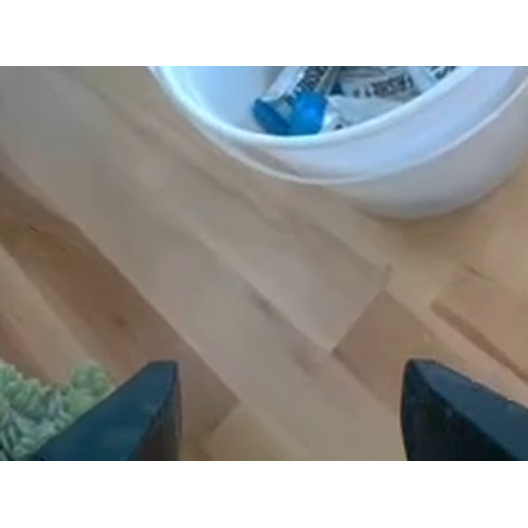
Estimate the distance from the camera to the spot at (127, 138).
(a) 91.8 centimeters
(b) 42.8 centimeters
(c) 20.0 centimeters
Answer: b
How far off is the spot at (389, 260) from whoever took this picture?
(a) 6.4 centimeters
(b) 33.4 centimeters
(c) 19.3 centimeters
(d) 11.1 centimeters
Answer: b
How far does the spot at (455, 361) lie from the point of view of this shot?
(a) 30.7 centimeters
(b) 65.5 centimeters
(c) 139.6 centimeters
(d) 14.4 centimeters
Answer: a
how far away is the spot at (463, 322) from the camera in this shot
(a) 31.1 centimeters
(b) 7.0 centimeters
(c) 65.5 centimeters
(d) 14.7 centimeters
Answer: a
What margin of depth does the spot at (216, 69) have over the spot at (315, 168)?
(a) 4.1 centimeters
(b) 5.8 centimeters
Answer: b
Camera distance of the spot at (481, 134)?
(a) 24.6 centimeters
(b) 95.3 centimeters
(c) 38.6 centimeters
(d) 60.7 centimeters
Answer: a
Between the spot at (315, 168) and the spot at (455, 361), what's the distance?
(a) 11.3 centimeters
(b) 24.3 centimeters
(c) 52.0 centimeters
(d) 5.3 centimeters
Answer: a
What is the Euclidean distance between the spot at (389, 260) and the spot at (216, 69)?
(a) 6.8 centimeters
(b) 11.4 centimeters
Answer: b
